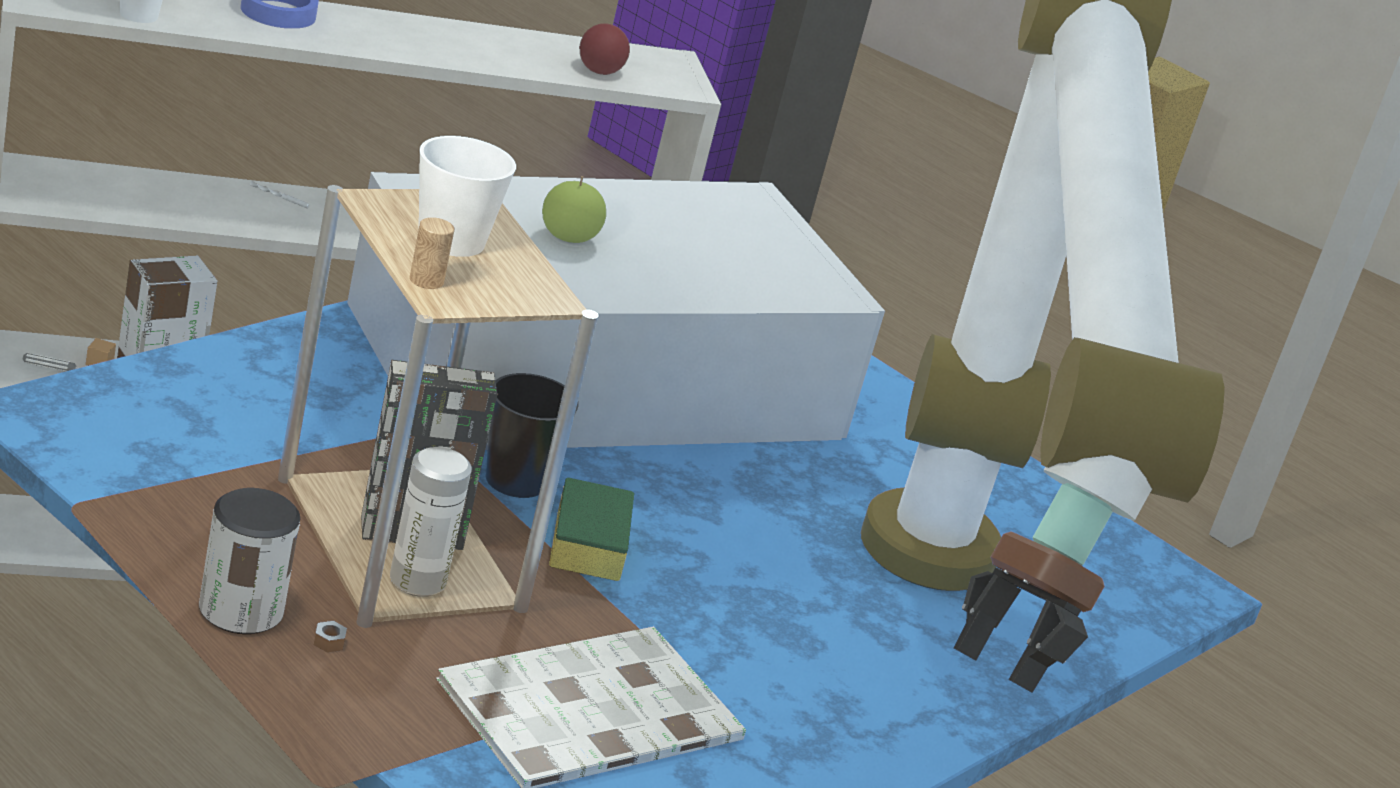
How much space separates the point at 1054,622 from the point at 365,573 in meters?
0.67

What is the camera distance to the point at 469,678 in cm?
211.6

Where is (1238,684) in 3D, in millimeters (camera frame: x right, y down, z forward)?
(850, 459, 3825)

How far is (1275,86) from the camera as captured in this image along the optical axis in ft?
17.76

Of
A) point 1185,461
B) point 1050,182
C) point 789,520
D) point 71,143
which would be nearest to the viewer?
point 1185,461

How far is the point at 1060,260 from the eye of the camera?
2.33 meters

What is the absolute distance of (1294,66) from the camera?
5.38m

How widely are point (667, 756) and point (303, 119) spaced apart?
2.96 meters

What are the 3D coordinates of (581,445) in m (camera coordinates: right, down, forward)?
(-0.123, 0.053, 2.516)

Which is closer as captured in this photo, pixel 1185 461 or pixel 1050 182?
pixel 1185 461

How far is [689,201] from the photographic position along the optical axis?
2713 mm

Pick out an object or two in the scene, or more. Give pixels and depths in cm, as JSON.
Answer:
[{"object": "book", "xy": [589, 707], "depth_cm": 212.0}, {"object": "cup", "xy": [522, 433], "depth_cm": 235.8}]

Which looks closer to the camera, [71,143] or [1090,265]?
[1090,265]

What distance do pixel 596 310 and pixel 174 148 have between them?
2.36 m

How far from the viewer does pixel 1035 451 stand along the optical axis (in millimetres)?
4336

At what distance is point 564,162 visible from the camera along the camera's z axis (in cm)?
493.8

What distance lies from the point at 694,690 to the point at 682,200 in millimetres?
720

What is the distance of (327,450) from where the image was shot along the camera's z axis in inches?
94.50
